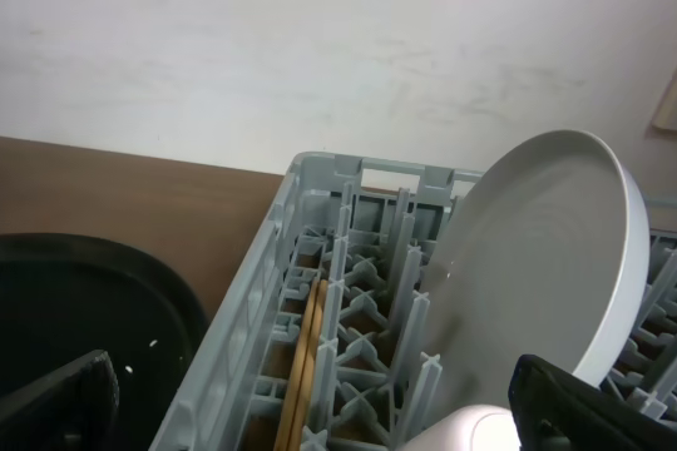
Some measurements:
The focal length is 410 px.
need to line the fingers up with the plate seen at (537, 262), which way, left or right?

right

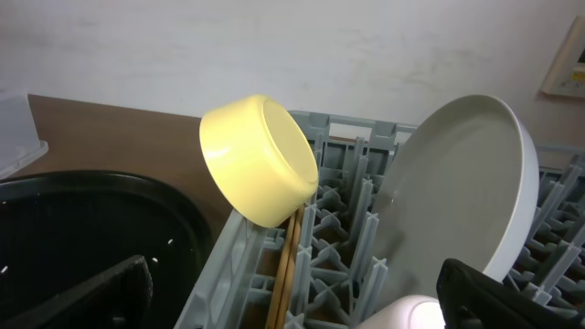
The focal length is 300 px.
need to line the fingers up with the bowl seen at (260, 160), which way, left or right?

left

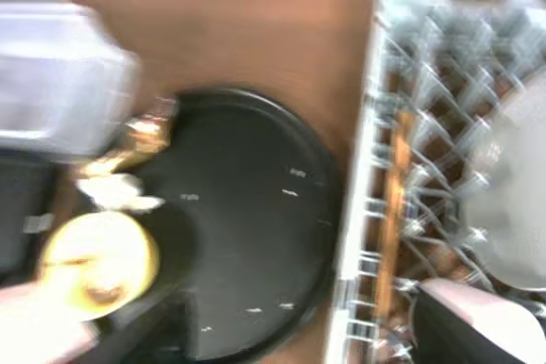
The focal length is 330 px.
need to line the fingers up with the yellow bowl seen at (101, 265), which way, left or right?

left

